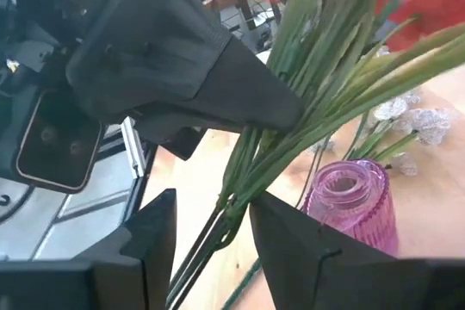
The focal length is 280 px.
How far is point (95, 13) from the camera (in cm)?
10.0
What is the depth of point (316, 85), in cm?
9.6
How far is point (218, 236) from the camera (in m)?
0.10
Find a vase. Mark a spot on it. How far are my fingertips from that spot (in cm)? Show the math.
Where the fingertips would meet: pixel (218, 200), depth: about 10.9 cm
Vase: pixel (349, 202), depth: about 16.8 cm
Ahead = object depth - fingertip depth = 16.8 - 10.9 = 5.9 cm
Right of the fingertips: about 8.5 cm
Down from the fingertips: about 1.1 cm
Total distance = sqrt(ahead^2 + right^2 + down^2) = sqrt(5.9^2 + 8.5^2 + 1.1^2) = 10.4 cm
